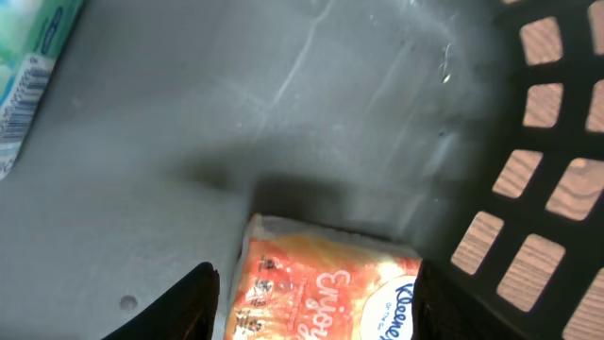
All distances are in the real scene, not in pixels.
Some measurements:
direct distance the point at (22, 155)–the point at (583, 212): 19.6 cm.
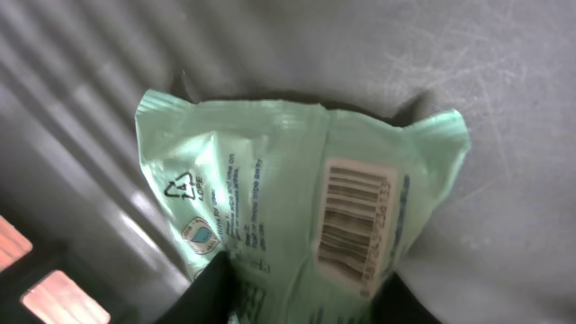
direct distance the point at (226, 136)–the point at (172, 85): 2.6 cm.
